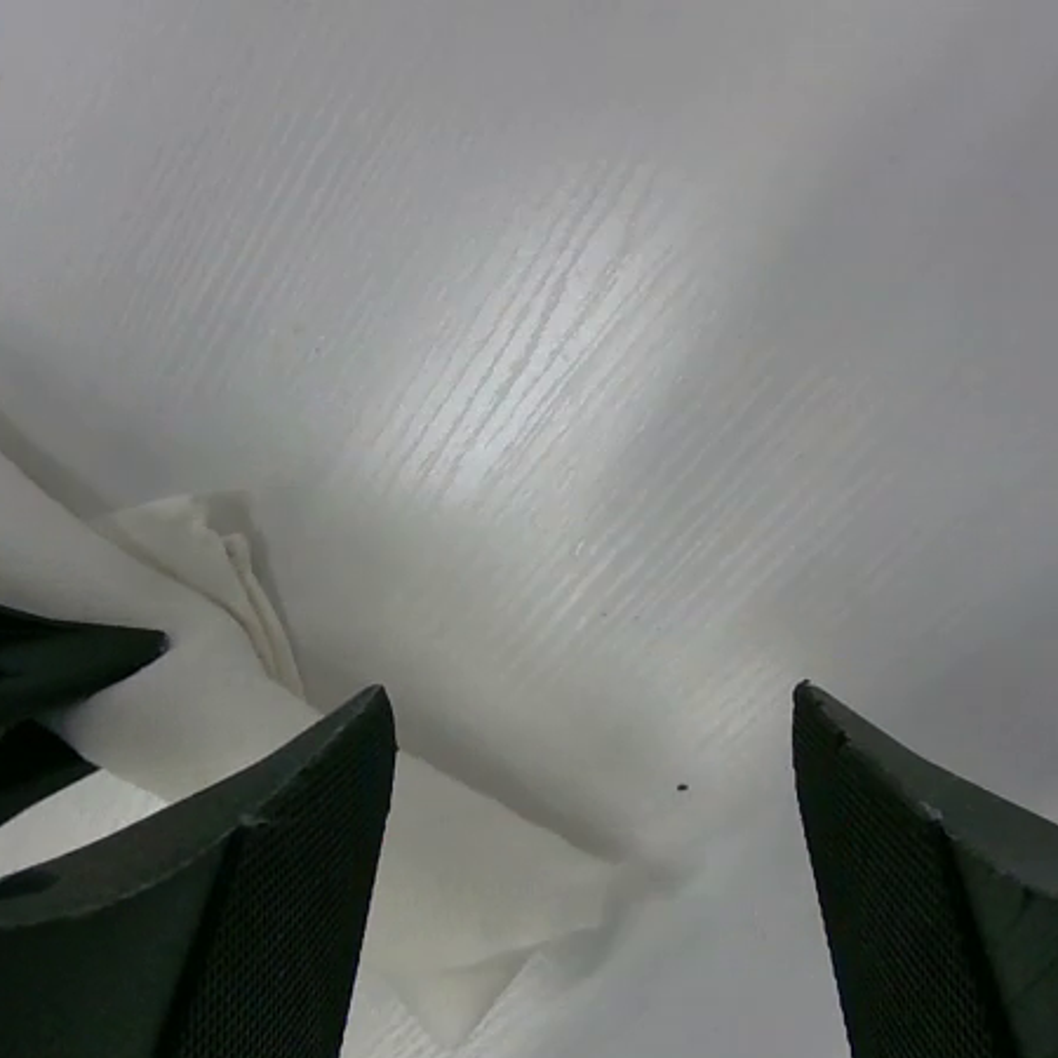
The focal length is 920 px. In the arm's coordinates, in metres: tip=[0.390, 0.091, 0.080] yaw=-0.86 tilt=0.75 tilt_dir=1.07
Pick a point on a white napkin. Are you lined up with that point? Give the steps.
White napkin: pixel (478, 887)
Where the gripper would land if lowered vertically: (688, 605)
Error right in the image ≈ -0.054 m
Error up in the image ≈ -0.078 m
Image right, in the arm's axes = (cos(yaw), sin(yaw)) = (cos(-0.86), sin(-0.86)) = (0.652, -0.758)
Image up, in the arm's axes = (-sin(yaw), cos(yaw)) = (0.758, 0.652)
Move = error right × image right + error up × image up = -0.054 × (0.652, -0.758) + (-0.078) × (0.758, 0.652) = (-0.094, -0.010) m
New position = tip + move = (0.390, 0.091) + (-0.094, -0.010) = (0.296, 0.081) m
Length of the move = √((-0.094)² + (-0.010)²) = 0.095 m
Lined up (within 0.02 m)? 0.095 ≥ 0.02, so no
